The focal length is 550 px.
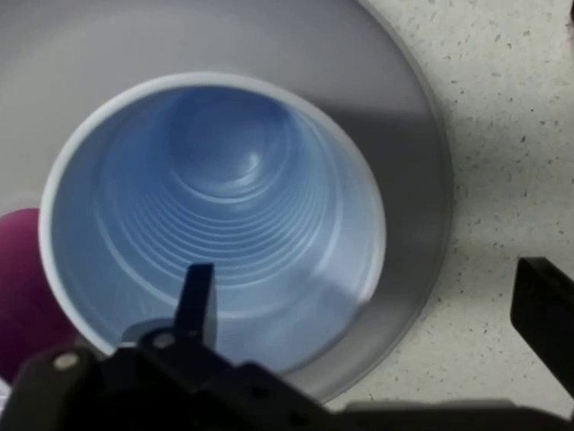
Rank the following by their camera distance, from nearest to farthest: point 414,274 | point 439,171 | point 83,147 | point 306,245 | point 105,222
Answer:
point 83,147 → point 105,222 → point 306,245 → point 439,171 → point 414,274

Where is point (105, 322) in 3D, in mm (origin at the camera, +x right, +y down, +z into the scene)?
(-53, 31, 159)

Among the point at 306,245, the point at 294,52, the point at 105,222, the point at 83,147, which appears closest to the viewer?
the point at 83,147

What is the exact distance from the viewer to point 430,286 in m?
0.29

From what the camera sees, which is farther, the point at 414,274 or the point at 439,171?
the point at 414,274

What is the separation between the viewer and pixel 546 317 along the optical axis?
5.70 inches

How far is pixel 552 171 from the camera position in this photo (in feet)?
0.92

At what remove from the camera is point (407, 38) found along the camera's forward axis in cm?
24.8

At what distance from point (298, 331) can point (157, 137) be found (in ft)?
0.36

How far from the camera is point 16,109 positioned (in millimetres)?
246

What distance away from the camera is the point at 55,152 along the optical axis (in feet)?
0.84

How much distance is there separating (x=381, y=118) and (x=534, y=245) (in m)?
0.11

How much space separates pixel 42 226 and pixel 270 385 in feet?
0.27

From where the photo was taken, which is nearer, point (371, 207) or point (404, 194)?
point (371, 207)

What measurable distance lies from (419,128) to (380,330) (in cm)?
11.1

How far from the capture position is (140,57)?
0.24 meters

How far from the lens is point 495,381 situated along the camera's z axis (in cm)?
33.5

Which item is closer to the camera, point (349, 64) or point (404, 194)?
point (349, 64)

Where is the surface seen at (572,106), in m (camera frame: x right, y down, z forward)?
(0.133, -0.051, 0.266)

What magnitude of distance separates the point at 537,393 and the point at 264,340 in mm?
235

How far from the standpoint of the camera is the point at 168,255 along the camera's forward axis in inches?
8.19

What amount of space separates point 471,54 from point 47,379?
224 mm

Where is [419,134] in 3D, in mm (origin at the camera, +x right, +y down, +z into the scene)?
(61, -38, 260)
